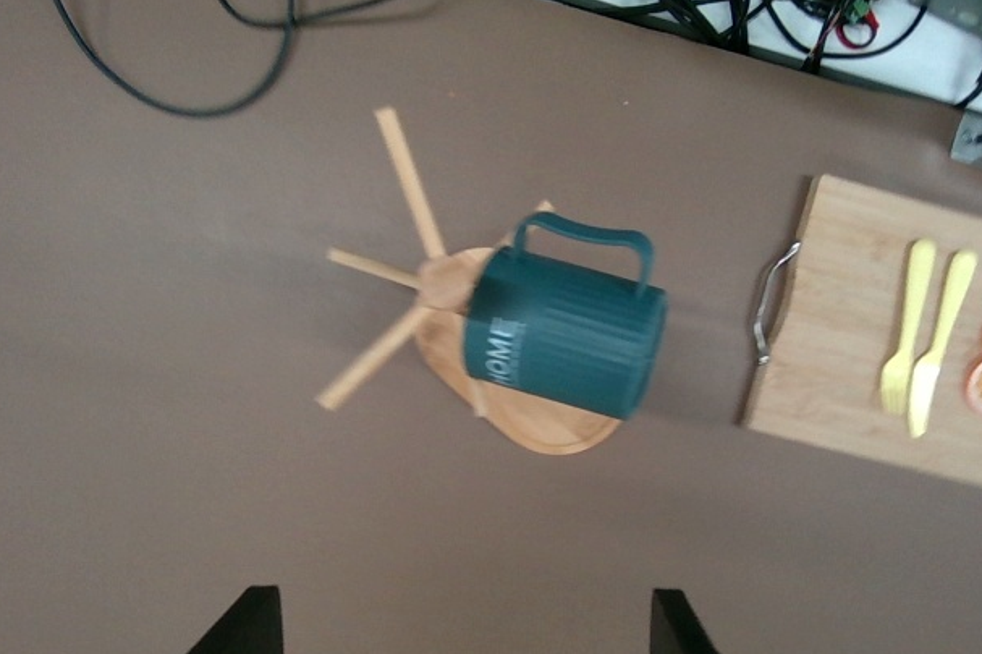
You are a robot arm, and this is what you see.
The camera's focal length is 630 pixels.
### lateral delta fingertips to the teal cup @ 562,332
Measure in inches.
Maybe 1.6 inches right.

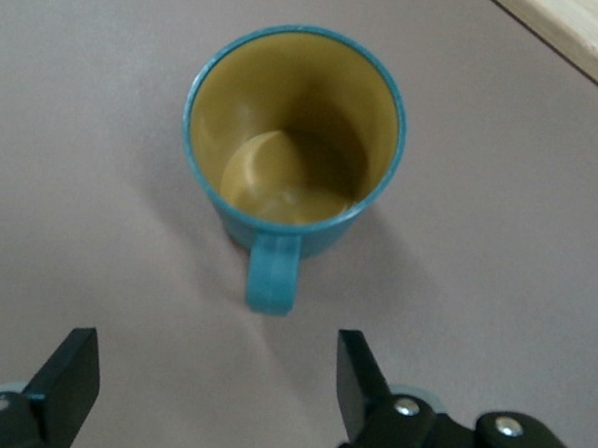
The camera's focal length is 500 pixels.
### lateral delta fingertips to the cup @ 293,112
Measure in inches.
Maybe 1.3 inches right.

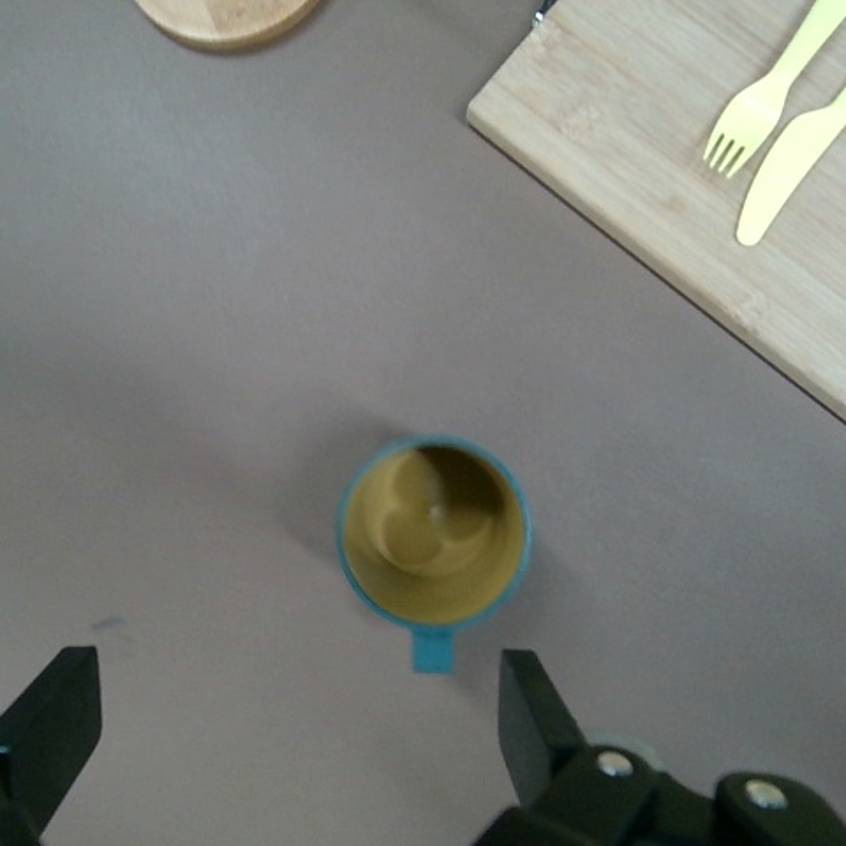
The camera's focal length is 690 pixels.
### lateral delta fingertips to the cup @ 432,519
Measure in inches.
Maybe 2.4 inches right.

